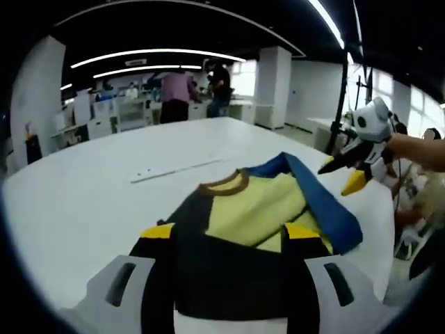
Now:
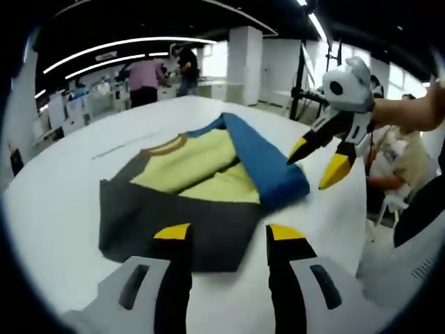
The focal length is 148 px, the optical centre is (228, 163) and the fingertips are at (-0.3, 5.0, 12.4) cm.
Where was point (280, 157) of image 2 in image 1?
[342, 208]
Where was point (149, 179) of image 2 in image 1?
[225, 229]
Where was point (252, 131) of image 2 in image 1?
[315, 177]
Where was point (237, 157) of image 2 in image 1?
[307, 207]
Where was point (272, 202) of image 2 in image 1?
[340, 251]
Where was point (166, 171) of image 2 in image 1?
[241, 220]
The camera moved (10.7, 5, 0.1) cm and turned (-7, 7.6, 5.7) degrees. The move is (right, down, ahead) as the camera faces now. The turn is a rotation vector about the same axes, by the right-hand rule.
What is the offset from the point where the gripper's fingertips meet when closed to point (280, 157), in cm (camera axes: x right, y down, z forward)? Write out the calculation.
In image 1: (342, 208)
Lens distortion: too large to triangulate
Depth ≈ 25.5 cm
Right of the camera ≈ 9.4 cm
Down from the camera ≈ -1.1 cm
Offset = (right, down, depth) − fingertips = (9.4, -1.1, 25.5) − (-0.3, 5.0, 12.4) = (9.7, -6.1, 13.1) cm
Between the fingers? no
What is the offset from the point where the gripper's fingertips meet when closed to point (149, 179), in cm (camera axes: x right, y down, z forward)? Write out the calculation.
In image 1: (225, 229)
Lens distortion: too large to triangulate
Depth ≈ 20.5 cm
Right of the camera ≈ -12.1 cm
Down from the camera ≈ 2.4 cm
Offset = (right, down, depth) − fingertips = (-12.1, 2.4, 20.5) − (-0.3, 5.0, 12.4) = (-11.8, -2.6, 8.1) cm
Between the fingers? no
